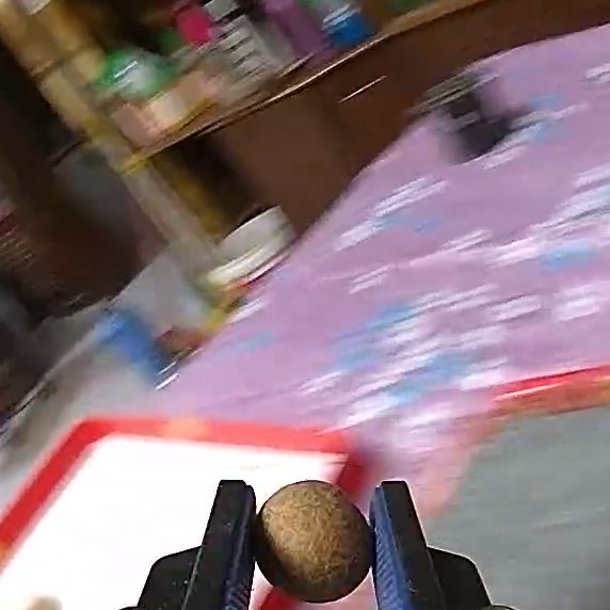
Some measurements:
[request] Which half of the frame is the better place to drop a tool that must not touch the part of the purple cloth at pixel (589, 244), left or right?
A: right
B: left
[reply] B
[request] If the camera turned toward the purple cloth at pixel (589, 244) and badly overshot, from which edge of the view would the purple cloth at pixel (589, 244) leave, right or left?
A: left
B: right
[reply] A
